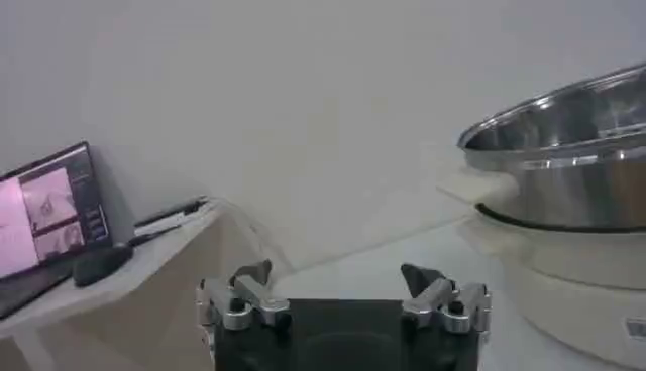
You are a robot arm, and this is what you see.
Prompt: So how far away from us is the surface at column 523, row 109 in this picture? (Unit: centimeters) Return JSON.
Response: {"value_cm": 45.0}

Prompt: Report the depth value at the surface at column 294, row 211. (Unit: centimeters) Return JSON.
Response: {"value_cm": 75.9}

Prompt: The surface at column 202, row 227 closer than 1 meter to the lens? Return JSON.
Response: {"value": true}

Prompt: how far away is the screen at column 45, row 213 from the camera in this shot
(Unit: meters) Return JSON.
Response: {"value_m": 0.781}

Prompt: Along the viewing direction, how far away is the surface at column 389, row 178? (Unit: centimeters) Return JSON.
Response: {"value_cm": 71.3}

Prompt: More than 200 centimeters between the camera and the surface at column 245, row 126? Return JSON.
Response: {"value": false}

